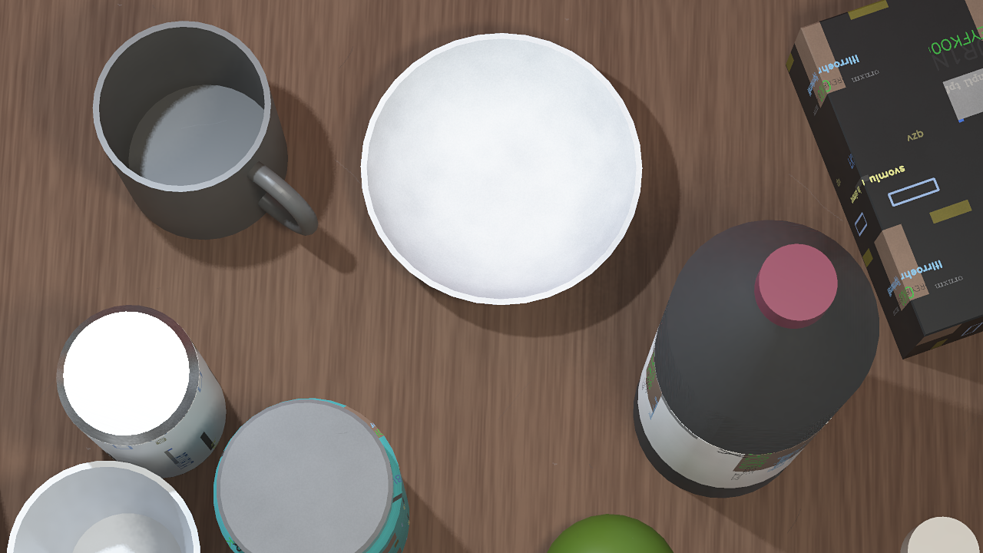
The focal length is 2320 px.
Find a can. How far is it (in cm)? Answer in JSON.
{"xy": [141, 390], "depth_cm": 106.7}
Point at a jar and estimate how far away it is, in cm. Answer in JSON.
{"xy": [310, 483], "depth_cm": 104.8}
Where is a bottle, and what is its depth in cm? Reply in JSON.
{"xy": [753, 356], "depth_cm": 92.2}
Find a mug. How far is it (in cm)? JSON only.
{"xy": [196, 133], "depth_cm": 121.7}
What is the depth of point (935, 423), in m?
1.188
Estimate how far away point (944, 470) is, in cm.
118.3
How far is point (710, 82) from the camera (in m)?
1.227
